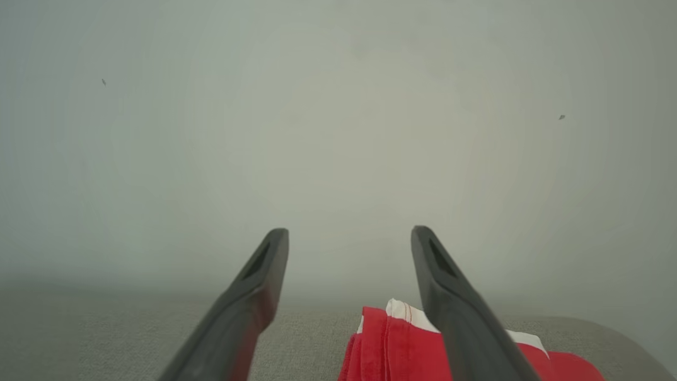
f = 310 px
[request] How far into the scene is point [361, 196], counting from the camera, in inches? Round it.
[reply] 15
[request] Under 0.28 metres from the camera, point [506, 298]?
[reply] No
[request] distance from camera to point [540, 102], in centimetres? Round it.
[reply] 32
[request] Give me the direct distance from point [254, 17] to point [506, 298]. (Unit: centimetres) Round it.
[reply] 45
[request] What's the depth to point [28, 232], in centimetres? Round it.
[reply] 46
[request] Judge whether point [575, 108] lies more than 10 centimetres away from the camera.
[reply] Yes
